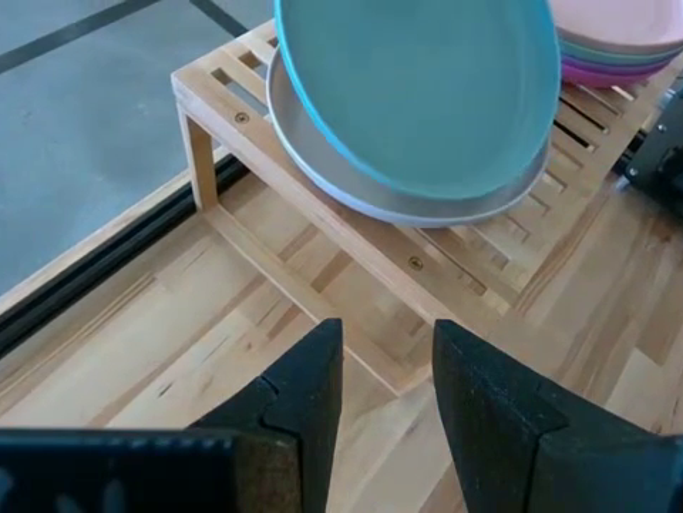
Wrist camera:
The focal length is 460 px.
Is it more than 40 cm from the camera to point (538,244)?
No
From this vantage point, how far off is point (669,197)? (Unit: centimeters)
Around 53.7 cm
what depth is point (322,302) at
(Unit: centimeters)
Around 42.0 cm
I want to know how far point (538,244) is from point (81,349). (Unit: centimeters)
Around 35.1 cm
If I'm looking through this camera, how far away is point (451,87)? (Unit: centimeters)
Around 27.5 cm
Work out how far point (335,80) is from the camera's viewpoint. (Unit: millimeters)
Around 252 mm
